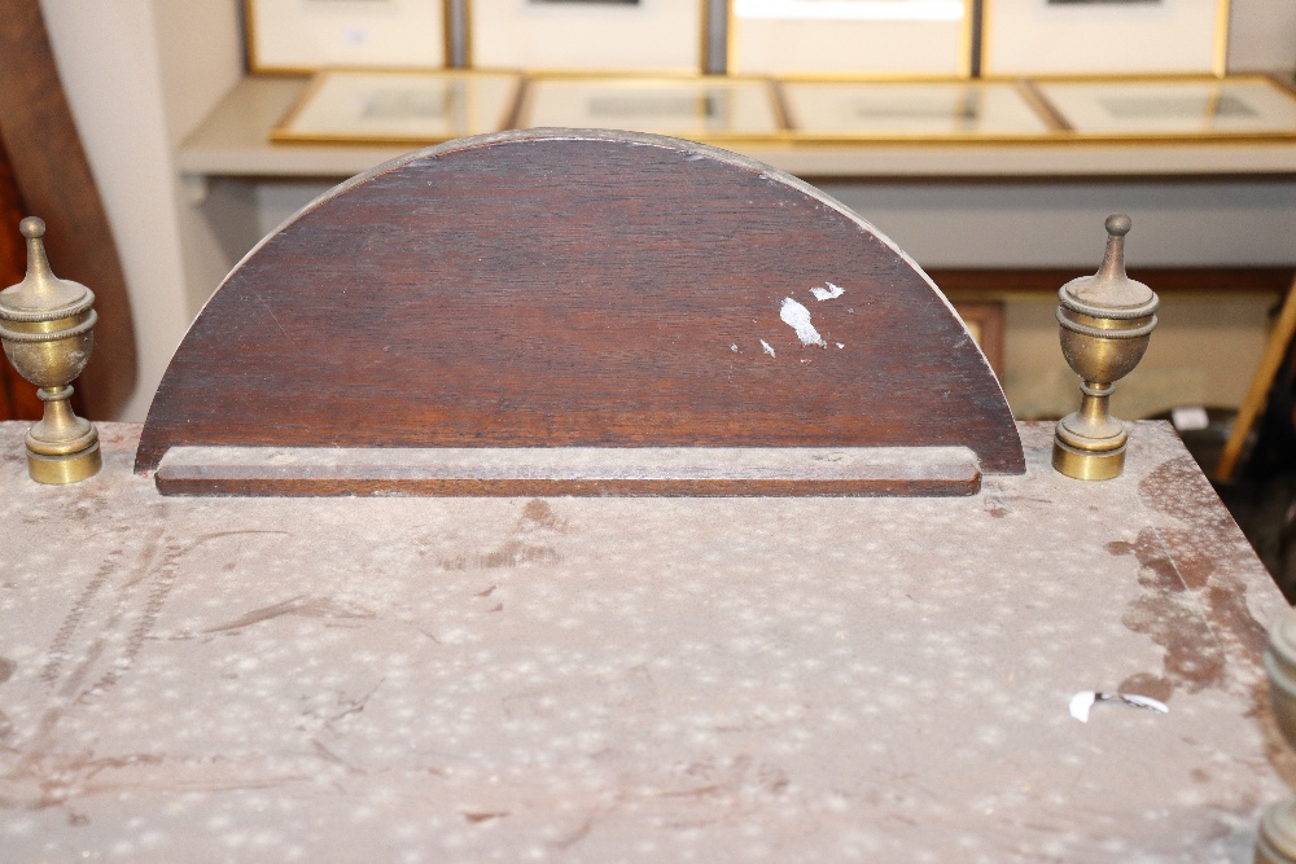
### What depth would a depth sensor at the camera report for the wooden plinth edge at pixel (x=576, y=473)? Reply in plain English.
About 923 mm from the camera.

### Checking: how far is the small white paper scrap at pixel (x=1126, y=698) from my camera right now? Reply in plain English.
About 800 mm.

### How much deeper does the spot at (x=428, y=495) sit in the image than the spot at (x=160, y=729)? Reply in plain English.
The spot at (x=428, y=495) sits 141 mm further back.

